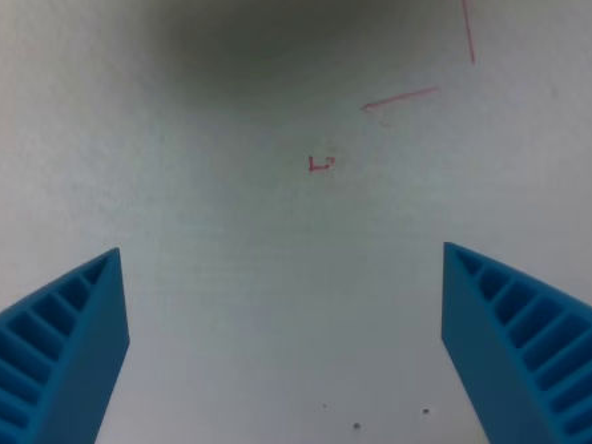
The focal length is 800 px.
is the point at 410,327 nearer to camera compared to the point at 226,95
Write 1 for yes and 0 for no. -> 0
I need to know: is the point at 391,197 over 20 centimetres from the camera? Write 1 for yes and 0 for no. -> 1
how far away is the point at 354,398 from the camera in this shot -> 43.6 centimetres
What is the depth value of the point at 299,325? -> 41.2 centimetres
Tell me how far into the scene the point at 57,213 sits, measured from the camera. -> 37.4 centimetres
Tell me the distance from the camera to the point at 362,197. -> 38.0 centimetres
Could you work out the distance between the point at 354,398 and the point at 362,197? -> 12.1 centimetres
